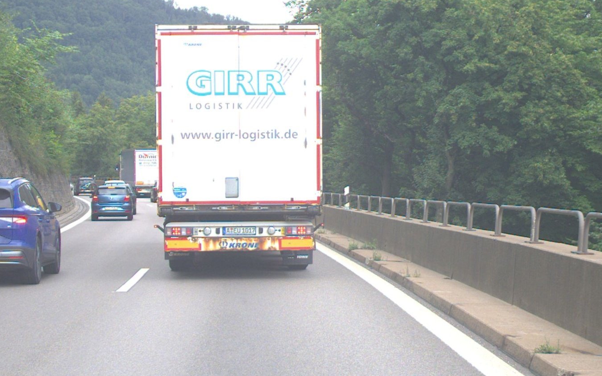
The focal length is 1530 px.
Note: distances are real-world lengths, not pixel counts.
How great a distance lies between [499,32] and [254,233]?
103 ft

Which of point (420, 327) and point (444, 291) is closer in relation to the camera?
point (420, 327)

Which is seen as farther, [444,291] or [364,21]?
[364,21]

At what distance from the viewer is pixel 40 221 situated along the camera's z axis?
2186cm

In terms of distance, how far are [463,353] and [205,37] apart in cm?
1040

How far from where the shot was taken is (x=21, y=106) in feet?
163

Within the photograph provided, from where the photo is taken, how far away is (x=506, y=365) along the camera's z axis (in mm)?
12643

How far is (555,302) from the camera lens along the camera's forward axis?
15394 mm

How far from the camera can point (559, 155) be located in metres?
54.2

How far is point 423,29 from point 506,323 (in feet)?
131

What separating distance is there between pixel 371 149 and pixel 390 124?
115 inches

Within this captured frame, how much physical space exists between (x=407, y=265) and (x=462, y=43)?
29.2 metres

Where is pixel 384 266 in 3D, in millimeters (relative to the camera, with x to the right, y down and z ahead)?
(1478, 1383, 27082)

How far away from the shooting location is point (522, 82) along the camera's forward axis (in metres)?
53.2

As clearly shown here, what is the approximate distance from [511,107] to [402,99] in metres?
10.6

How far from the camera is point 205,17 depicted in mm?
22806

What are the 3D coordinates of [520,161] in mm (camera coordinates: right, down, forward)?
(8425, -1012, 58894)

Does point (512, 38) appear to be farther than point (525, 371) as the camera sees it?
Yes

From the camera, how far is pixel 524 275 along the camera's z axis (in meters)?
17.4

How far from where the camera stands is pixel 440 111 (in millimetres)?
59277

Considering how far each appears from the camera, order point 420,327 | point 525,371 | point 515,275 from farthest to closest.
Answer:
point 515,275 → point 420,327 → point 525,371

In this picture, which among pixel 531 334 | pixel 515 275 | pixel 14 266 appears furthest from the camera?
pixel 14 266

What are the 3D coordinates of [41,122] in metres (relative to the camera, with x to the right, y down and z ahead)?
(-9.74, -2.45, 57.36)
